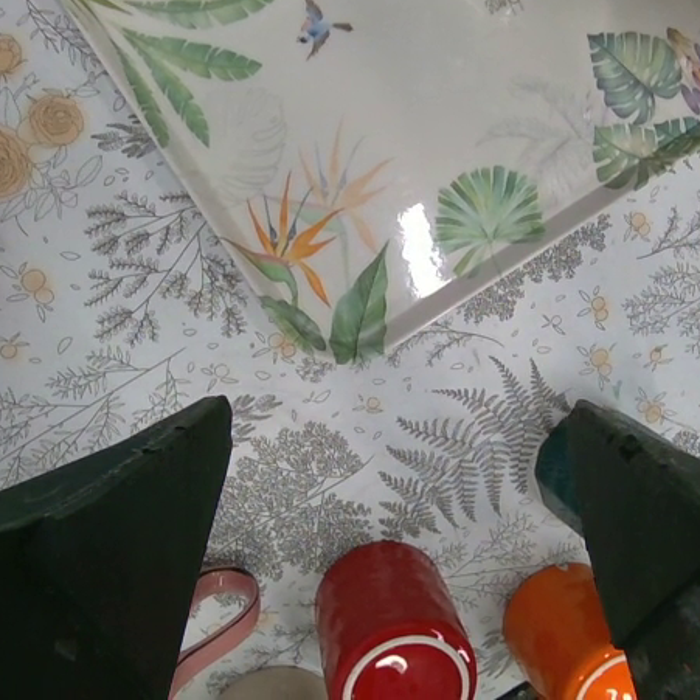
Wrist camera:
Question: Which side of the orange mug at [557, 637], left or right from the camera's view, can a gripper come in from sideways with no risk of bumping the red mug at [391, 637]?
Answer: right

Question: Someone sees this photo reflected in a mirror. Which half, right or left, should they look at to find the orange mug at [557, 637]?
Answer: left

